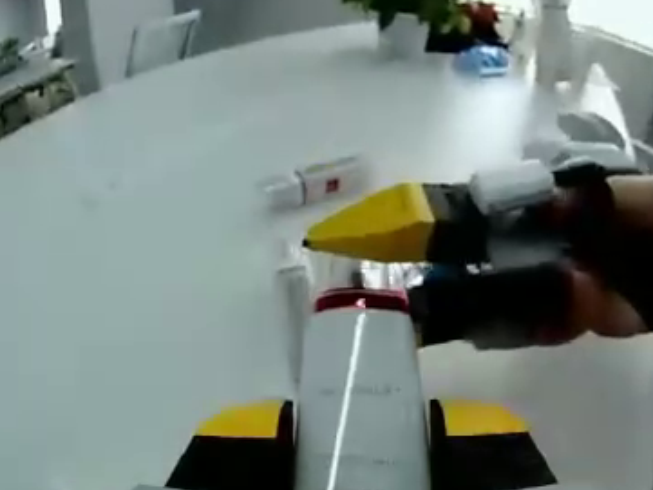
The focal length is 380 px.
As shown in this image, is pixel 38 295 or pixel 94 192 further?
pixel 94 192

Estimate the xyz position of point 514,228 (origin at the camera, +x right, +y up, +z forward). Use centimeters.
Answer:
(7.1, 0.6, 13.3)

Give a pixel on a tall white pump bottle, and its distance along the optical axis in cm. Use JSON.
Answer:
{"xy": [357, 425], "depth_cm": 9.2}

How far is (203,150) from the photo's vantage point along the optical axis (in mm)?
478

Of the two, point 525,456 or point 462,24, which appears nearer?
point 525,456

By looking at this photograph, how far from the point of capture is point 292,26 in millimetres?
2452

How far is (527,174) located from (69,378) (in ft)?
0.98

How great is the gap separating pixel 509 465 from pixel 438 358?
6.87 inches

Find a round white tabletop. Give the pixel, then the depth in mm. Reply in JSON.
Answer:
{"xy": [55, 263], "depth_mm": 311}

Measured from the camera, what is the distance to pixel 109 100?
74.7 centimetres

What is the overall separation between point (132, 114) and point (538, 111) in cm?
77.4

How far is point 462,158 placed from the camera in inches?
17.81

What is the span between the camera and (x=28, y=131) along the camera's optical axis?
65.9 cm

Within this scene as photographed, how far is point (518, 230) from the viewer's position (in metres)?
0.13

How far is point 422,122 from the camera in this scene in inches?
21.51

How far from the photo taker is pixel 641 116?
156.1cm

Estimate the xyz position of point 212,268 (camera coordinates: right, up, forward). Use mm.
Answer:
(-93, -19, 305)

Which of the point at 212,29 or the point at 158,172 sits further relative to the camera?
the point at 212,29

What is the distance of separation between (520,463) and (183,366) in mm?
218
